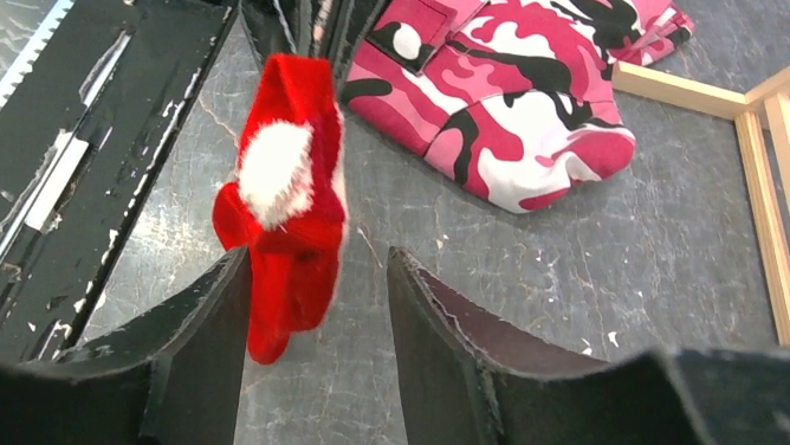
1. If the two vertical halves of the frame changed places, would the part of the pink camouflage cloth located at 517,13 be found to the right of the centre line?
no
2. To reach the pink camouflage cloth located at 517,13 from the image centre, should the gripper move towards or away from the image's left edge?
away from
